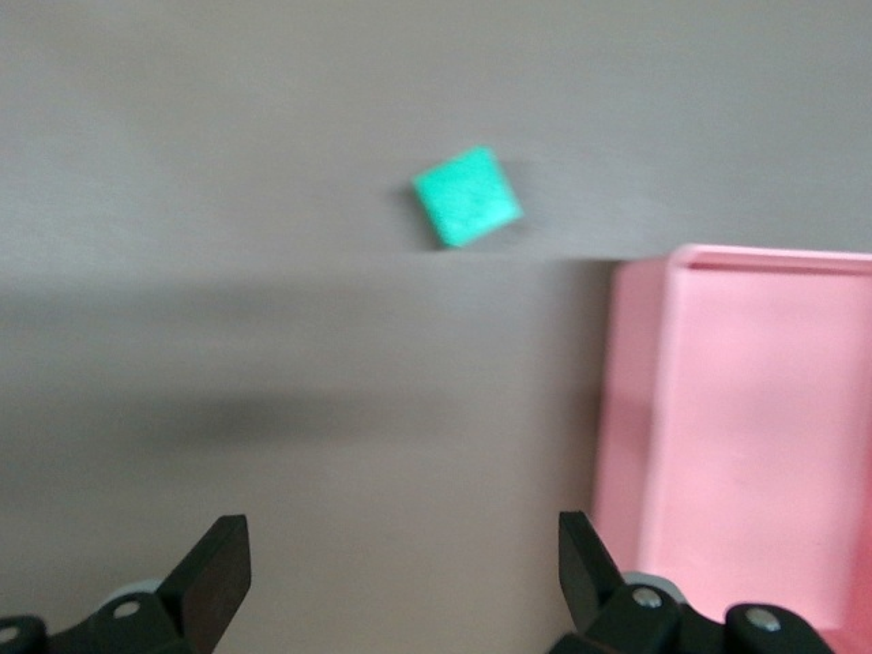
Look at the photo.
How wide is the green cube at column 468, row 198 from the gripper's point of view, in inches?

I'd estimate 2.1 in.

